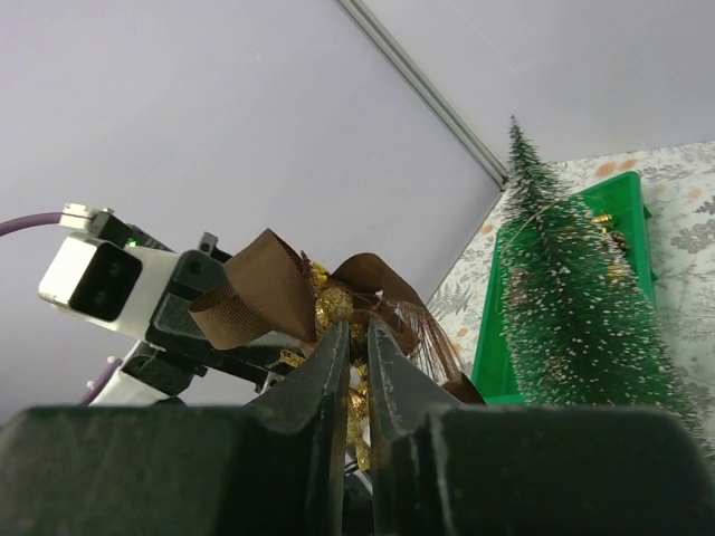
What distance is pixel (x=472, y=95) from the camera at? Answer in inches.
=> Maybe 36.0 inches.
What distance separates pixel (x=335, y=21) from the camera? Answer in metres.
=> 0.889 metres.
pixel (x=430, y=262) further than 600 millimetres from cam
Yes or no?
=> Yes.
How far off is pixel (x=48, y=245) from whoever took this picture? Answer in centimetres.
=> 75.1 centimetres.
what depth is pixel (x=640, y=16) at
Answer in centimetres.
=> Its depth is about 57.7 centimetres.
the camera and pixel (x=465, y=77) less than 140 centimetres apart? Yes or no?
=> Yes.
